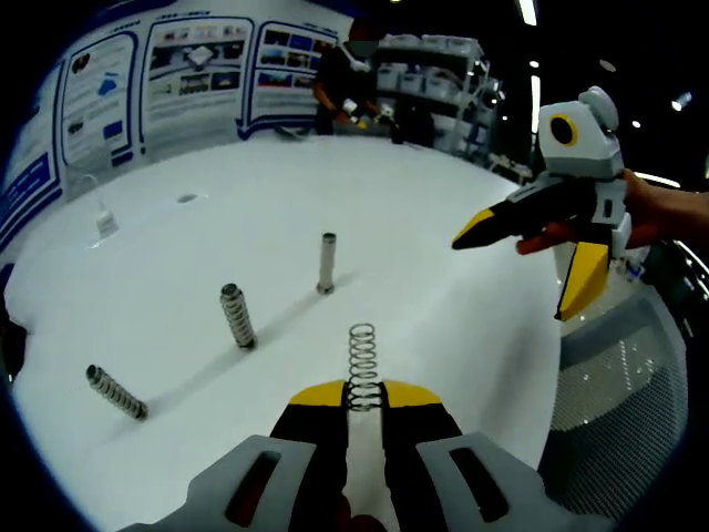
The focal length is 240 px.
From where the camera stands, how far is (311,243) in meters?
0.28

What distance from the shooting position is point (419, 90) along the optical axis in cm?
186.8

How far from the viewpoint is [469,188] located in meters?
0.68

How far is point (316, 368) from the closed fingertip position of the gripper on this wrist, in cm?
5.5

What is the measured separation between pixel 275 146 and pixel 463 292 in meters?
0.83

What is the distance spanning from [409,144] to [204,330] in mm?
1620

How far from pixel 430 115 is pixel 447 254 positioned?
7.445ft

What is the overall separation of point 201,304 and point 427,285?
23.0 cm

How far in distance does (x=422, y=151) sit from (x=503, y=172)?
14.783ft

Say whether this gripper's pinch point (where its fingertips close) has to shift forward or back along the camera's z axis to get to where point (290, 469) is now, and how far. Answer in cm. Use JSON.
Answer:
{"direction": "back", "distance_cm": 7.1}

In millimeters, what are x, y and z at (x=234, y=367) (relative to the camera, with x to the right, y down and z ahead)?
(-89, 69, 143)

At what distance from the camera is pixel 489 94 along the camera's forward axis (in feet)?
6.99

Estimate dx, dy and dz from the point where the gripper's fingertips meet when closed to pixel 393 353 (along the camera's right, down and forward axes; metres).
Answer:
(0.025, 0.006, 0.062)

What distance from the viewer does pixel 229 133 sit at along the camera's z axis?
31.08 inches

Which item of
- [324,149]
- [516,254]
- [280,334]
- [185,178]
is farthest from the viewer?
[324,149]

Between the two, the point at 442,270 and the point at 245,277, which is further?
the point at 442,270

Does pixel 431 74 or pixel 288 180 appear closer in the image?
pixel 288 180

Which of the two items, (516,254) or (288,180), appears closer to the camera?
(516,254)

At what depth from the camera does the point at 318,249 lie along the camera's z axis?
0.27m

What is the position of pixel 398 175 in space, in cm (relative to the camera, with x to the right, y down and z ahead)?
(11.1, -26.5, 60.6)

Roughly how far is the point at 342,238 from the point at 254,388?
20.9cm

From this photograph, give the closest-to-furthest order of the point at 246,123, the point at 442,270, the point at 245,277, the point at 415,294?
the point at 245,277 < the point at 415,294 < the point at 442,270 < the point at 246,123

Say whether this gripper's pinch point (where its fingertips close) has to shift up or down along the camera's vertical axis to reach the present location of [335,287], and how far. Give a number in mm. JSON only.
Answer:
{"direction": "up", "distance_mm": 43}

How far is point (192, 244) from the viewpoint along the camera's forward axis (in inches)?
9.51

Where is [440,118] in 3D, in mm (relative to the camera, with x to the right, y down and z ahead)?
(890, -1662, 2041)

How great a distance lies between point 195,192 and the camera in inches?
14.36

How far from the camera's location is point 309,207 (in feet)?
1.17
